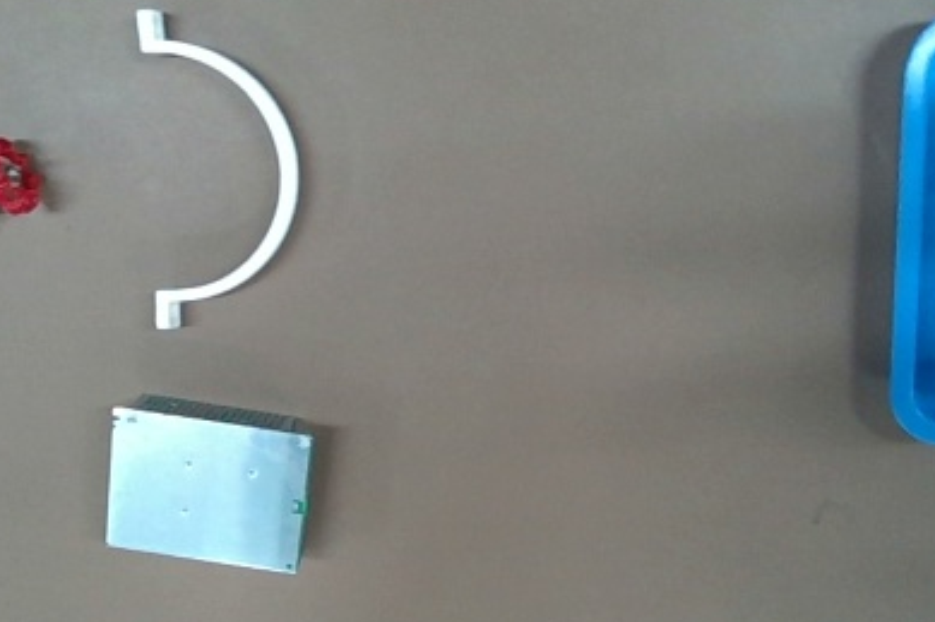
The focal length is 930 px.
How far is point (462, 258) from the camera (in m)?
0.61
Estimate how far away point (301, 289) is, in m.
0.62
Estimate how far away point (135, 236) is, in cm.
61.4
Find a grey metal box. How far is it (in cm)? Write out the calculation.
Location: (210, 479)
Edges: (112, 468), (307, 497)
Apparent span = sqrt((307 - 112)^2 + (497 - 468)^2) = 197 px
Real span ≈ 12.9 cm
Distance from the camera = focal length * real span / apparent span = 930 * 12.9 / 197 = 60.9 cm
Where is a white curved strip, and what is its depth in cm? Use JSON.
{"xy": [150, 22], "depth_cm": 56.6}
